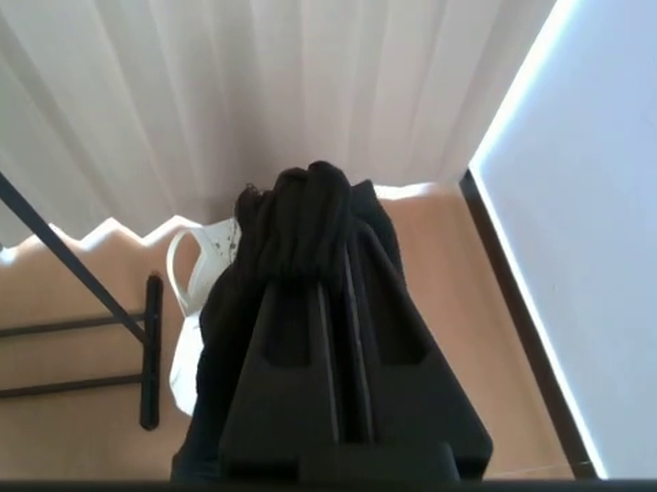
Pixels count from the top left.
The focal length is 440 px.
(1) Depth-wise, which is further back, point (301,100) or point (355,26)?
Solution: That would be point (301,100).
(2) Depth-wise, which is further back, point (270,153) or point (641,204)?
Solution: That would be point (270,153).
(3) Depth-wise, which is further back, point (43,28) or point (23,336)?
Solution: That would be point (23,336).
(4) How far is point (591,231) from where the picture was taken in centimetres? No need to be exact.
Solution: I'd say 93 cm.
(5) dist point (43,28) to point (591,231) in centimetres? No need to be exact.
Solution: 111 cm
